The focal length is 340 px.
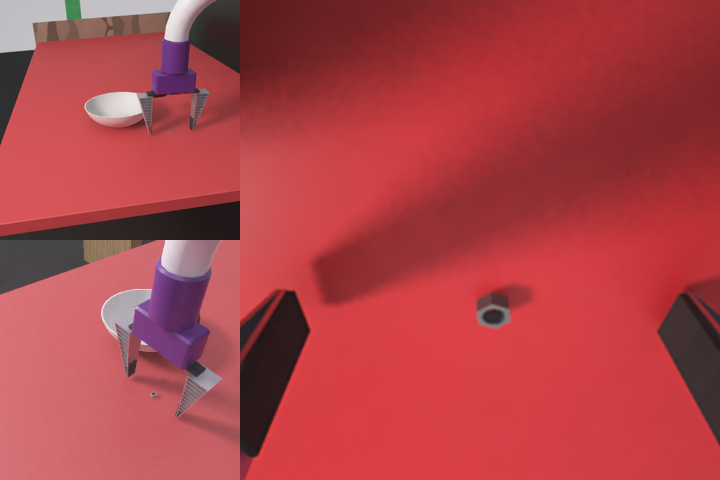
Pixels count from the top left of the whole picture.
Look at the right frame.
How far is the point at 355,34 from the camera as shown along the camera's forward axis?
6.2cm

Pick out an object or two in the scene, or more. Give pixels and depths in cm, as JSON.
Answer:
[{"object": "nut", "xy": [493, 316], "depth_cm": 10.7}]

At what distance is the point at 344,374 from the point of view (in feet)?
0.43

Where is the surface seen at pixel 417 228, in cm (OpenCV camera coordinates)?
(-1.6, -0.3, 8.8)

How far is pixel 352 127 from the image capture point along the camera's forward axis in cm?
7.2

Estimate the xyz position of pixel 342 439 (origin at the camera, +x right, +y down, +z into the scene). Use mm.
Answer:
(-66, 96, 164)

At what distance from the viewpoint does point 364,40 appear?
0.06 metres

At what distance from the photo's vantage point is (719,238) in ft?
0.30

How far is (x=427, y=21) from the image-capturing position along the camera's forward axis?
0.06 metres

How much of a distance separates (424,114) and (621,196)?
50 millimetres

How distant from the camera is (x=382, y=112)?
0.231 ft

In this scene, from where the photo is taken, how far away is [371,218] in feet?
0.28
